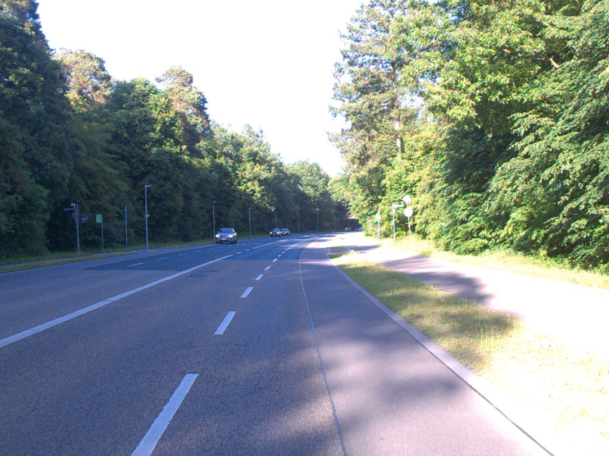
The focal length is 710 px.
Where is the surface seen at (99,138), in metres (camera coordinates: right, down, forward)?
(-16.44, -6.87, 56.89)

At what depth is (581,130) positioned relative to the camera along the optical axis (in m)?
21.8

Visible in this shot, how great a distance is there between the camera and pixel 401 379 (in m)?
7.65

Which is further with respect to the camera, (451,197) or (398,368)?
(451,197)

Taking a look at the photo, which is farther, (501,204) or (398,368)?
(501,204)

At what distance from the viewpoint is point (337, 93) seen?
236ft

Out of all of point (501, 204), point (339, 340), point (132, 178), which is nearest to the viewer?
point (339, 340)

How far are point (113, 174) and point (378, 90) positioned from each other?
29301 millimetres

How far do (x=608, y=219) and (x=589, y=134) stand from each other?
4.18m

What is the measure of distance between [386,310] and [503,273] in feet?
34.7

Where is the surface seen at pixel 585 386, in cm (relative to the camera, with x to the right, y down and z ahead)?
(276, 149, 706)

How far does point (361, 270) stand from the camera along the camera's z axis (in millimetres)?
26995

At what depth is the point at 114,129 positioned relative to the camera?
61091 mm

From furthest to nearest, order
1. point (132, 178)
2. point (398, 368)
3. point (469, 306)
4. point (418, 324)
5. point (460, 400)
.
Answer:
point (132, 178) → point (469, 306) → point (418, 324) → point (398, 368) → point (460, 400)

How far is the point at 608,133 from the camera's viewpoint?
1932 centimetres

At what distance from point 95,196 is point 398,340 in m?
51.9

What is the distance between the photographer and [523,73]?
87.0ft

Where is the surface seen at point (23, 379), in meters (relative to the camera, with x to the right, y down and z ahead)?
(-2.96, 1.52, 7.44)

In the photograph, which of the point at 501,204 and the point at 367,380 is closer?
the point at 367,380

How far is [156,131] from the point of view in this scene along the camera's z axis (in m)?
69.6

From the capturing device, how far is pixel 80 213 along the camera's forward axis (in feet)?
185

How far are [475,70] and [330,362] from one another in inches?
750

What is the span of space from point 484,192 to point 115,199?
37.9 meters
